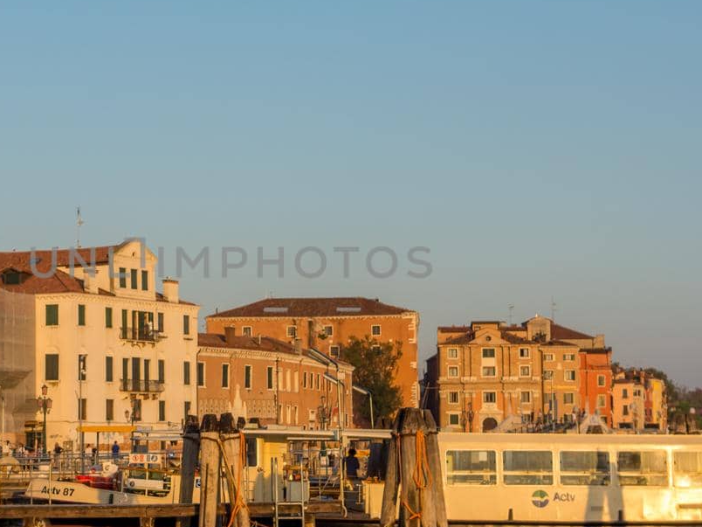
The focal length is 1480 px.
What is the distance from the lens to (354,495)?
38.0 metres

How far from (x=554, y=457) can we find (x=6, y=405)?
127ft

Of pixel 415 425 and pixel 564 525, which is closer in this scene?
pixel 415 425

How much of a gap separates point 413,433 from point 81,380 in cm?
4549

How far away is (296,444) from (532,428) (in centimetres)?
2462

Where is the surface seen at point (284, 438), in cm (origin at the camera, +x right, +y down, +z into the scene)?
(-174, 454, 3841)

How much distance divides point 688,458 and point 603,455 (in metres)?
2.25

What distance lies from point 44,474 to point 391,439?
667 inches

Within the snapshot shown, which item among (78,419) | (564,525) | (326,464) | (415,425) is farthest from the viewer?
(78,419)

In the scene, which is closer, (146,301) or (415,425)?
(415,425)

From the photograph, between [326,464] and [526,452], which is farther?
[326,464]

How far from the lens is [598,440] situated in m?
37.4

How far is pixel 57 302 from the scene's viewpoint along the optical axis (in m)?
72.1

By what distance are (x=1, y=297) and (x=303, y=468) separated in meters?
32.4

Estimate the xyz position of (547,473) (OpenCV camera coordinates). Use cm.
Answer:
(485, 519, 3708)

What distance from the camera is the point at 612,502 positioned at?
123 ft

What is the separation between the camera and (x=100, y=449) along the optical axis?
68.4m

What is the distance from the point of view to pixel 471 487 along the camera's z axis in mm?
36990

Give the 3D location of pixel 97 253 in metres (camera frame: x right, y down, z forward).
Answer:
(-13.33, -0.55, 76.91)

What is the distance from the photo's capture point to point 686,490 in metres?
37.8

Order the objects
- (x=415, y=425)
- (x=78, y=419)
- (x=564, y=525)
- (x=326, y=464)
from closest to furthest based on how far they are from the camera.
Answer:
(x=415, y=425), (x=564, y=525), (x=326, y=464), (x=78, y=419)

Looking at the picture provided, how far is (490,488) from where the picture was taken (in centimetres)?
3697

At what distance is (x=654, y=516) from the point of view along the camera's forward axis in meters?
37.6
